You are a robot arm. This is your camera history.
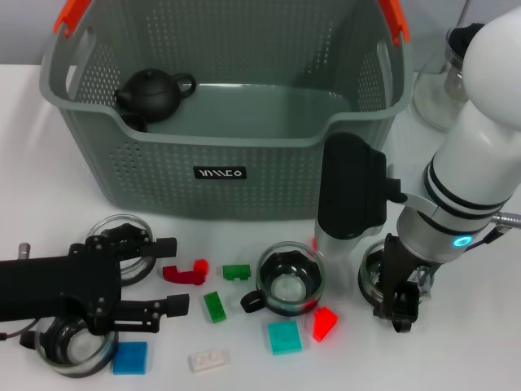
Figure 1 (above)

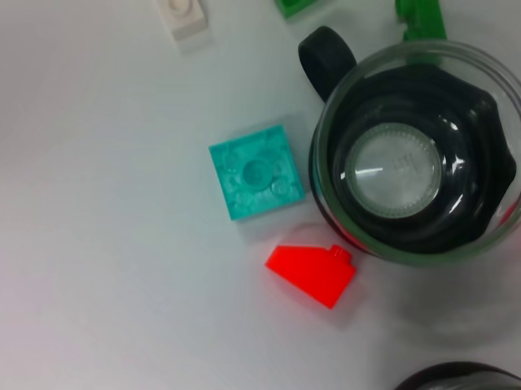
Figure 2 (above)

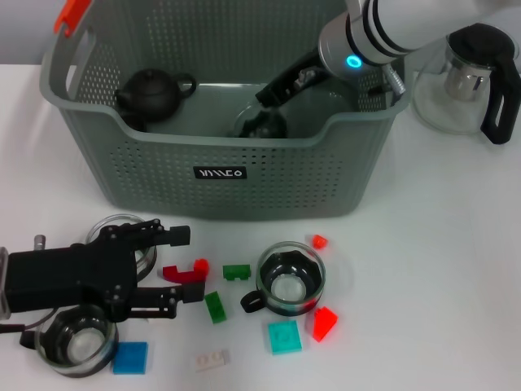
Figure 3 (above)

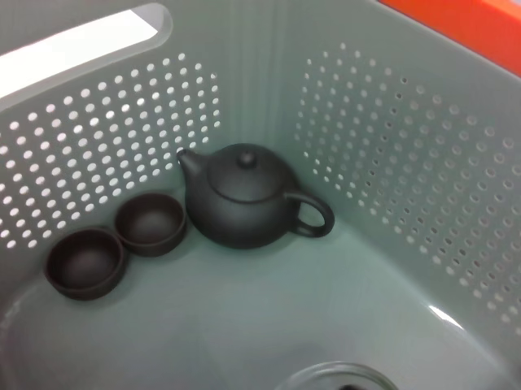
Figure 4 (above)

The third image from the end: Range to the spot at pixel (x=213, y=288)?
210 millimetres.
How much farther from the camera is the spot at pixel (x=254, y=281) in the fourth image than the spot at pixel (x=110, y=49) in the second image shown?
123 millimetres.
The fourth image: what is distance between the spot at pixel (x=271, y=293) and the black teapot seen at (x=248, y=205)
63 millimetres.
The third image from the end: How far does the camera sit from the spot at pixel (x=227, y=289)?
210 millimetres.
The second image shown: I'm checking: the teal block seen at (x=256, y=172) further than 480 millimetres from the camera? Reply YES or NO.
NO.
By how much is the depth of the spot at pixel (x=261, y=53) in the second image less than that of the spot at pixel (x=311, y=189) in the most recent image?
157 millimetres.
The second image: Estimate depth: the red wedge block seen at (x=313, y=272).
204 millimetres.
